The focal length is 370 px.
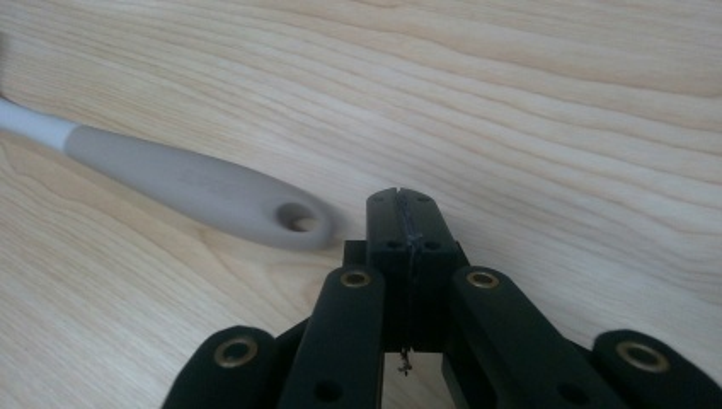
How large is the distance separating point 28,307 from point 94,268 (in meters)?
0.03

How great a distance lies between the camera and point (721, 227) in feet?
0.36

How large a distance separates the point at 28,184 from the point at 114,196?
0.148 ft

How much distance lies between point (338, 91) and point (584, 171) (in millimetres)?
97

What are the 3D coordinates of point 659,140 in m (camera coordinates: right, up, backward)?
(0.101, 0.021, -0.124)

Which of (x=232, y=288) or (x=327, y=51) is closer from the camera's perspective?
(x=232, y=288)

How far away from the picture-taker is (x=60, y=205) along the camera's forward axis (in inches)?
5.92

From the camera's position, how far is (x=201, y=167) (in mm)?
137

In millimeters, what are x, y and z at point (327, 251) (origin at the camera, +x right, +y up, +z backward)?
(-11, -16, -125)

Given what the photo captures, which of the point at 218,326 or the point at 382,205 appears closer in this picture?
the point at 382,205

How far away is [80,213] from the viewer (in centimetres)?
14.7

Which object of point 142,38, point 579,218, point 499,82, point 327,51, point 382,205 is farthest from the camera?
point 142,38

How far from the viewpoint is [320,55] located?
164mm

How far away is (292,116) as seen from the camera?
0.15 meters

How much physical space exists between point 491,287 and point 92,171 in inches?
6.50

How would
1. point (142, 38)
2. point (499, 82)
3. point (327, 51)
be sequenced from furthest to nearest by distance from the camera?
point (142, 38)
point (327, 51)
point (499, 82)

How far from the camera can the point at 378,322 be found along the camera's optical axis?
0.199 feet

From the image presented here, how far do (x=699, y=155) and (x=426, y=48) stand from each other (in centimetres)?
10.3

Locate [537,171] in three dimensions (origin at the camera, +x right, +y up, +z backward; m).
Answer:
(0.060, 0.011, -0.126)

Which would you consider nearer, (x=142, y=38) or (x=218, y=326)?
(x=218, y=326)

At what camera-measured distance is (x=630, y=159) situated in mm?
123

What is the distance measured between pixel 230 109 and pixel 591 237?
0.14m

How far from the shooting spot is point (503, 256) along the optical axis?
4.55 inches
